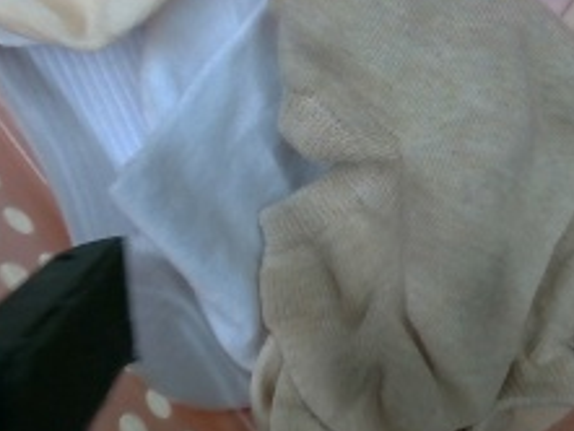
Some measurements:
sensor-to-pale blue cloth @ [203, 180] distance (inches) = 5.3
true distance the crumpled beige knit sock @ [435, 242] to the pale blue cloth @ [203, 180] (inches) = 2.2
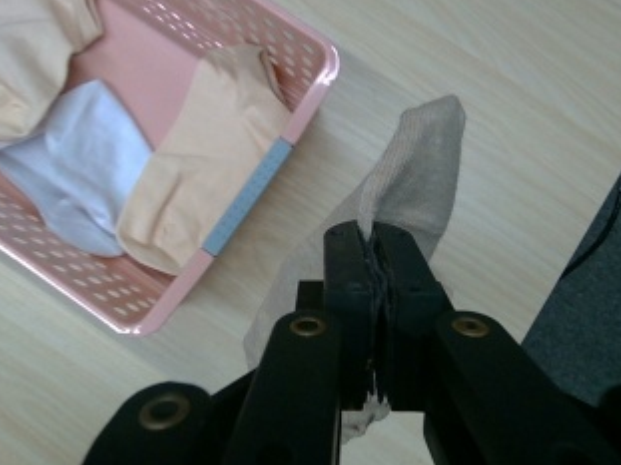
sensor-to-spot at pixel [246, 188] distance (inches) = 10.0
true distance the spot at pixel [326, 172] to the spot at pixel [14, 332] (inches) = 10.4
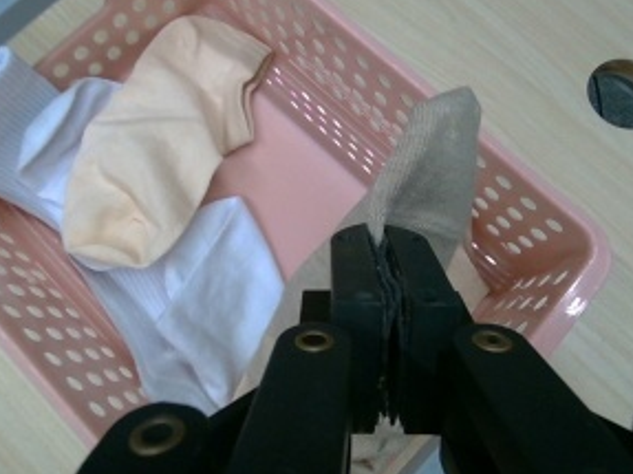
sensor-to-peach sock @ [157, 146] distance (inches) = 10.5
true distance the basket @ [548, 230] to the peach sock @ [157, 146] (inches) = 8.2
